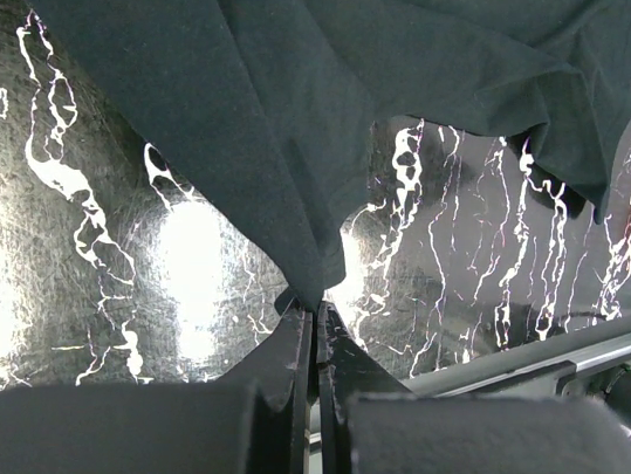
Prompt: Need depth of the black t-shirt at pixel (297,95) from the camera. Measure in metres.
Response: 0.262 metres

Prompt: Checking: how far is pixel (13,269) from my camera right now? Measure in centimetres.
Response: 23.3 centimetres

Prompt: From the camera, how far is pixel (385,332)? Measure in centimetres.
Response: 35.6 centimetres

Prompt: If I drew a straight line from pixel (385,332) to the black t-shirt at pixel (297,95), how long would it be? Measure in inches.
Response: 7.6 inches

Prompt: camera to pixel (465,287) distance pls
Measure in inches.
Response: 15.2 inches

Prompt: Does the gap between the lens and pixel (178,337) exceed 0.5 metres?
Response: no

